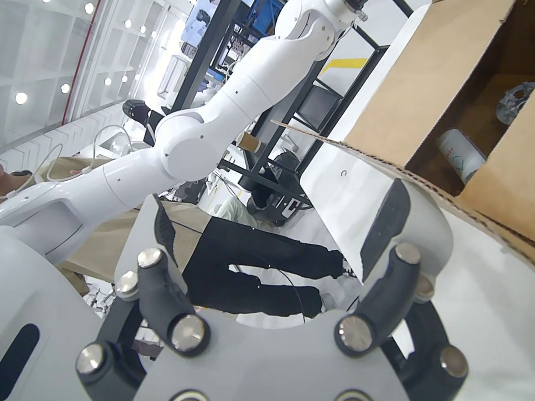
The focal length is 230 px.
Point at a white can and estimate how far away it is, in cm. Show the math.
Pixel: (462, 154)
Edges: (449, 162), (473, 145)
Size in pixels = √((473 − 449)² + (162 − 145)²) = 29 px
True size ≈ 3.6 cm
Distance = focal length × true size ÷ size in pixels = 230 × 3.6 ÷ 29 = 28.6 cm
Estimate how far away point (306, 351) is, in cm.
6.0
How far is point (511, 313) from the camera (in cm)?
23.9
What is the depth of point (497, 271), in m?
0.266
